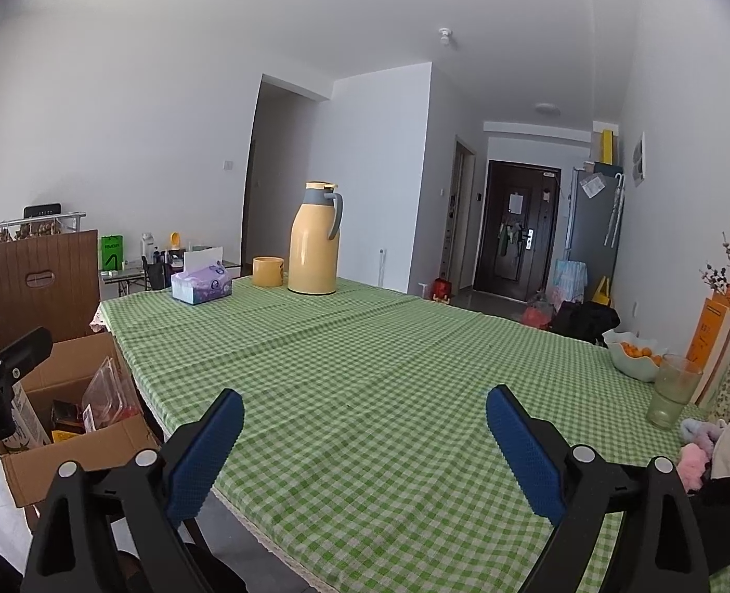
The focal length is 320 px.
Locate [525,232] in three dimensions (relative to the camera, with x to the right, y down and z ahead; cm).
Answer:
(247.6, -99.0, 445.1)

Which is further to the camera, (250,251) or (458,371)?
(250,251)

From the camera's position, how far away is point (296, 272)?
87.3 centimetres

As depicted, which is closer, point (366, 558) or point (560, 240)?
point (366, 558)

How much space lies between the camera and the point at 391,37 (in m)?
2.24

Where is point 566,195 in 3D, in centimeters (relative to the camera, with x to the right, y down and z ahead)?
(303.3, -153.0, 395.4)

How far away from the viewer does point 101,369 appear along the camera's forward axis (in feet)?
1.29

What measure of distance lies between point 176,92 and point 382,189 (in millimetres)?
2289

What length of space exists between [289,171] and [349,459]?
4225 millimetres

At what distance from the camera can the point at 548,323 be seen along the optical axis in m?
2.38

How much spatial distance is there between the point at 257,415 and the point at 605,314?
2000 mm

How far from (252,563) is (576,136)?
5276mm

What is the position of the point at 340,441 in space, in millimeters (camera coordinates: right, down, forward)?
(-26, 150, 308)

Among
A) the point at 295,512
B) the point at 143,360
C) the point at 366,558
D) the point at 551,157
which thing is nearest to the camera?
the point at 366,558

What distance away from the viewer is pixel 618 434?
31.0 centimetres

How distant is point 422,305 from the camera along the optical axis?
893mm

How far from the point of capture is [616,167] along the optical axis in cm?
221.7

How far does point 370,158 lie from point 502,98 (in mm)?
1898

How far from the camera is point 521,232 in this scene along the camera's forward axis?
4486mm

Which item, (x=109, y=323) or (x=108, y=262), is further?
(x=108, y=262)

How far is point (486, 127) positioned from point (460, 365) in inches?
190.61

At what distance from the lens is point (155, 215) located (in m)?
2.23

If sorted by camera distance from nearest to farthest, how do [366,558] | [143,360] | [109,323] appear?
1. [366,558]
2. [143,360]
3. [109,323]
